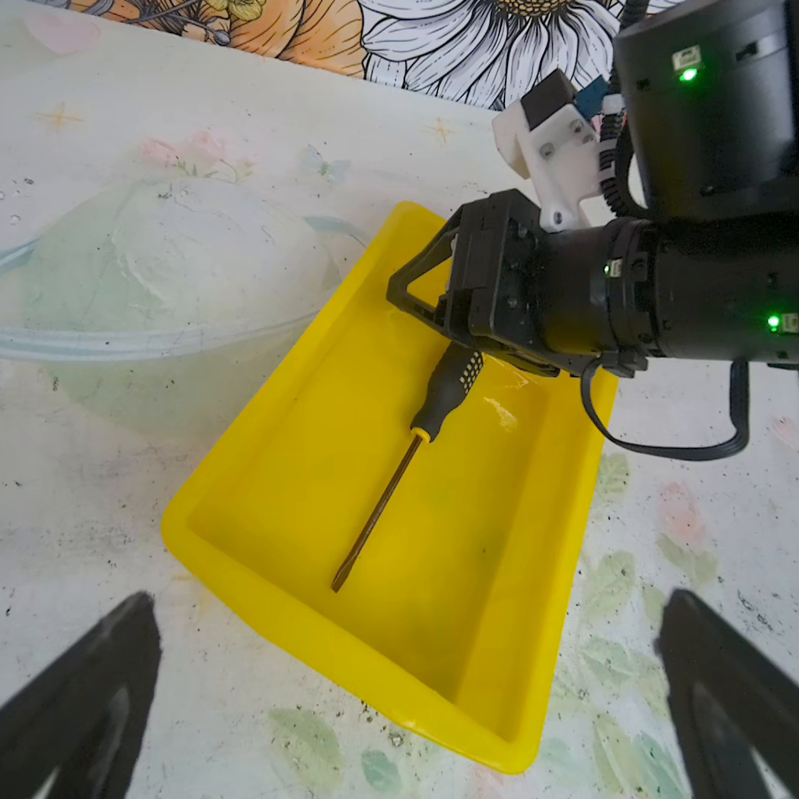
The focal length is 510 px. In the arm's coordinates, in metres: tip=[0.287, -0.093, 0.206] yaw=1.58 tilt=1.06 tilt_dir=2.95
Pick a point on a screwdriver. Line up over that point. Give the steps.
Screwdriver: pixel (422, 429)
Where the gripper would land: (309, 653)
Error right in the image ~ 0.067 m
Error up in the image ~ 0.116 m
Image right, in the arm's axes = (cos(yaw), sin(yaw)) = (cos(1.58), sin(1.58)) = (-0.009, 1.000)
Image up, in the arm's axes = (-sin(yaw), cos(yaw)) = (-1.000, -0.009)
Move = error right * image right + error up * image up = 0.067 * (-0.009, 1.000) + 0.116 * (-1.000, -0.009) = (-0.117, 0.066) m
Goal = tip + move = (0.287, -0.093) + (-0.117, 0.066) = (0.170, -0.027) m
Length of the move = sqrt((-0.117)**2 + 0.066**2) = 0.134 m
Lined up already (within 0.02 m)? 0.134 >= 0.02, so no
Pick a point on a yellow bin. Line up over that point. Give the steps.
Yellow bin: pixel (458, 588)
Where the gripper would land: (309, 653)
Error right in the image ~ 0.092 m
Error up in the image ~ 0.033 m
Image right, in the arm's axes = (cos(yaw), sin(yaw)) = (cos(1.58), sin(1.58)) = (-0.009, 1.000)
Image up, in the arm's axes = (-sin(yaw), cos(yaw)) = (-1.000, -0.009)
Move = error right * image right + error up * image up = 0.092 * (-0.009, 1.000) + 0.033 * (-1.000, -0.009) = (-0.034, 0.092) m
Goal = tip + move = (0.287, -0.093) + (-0.034, 0.092) = (0.253, -0.001) m
Length of the move = sqrt((-0.034)**2 + 0.092**2) = 0.098 m
Lined up already (within 0.02 m)? 0.098 >= 0.02, so no
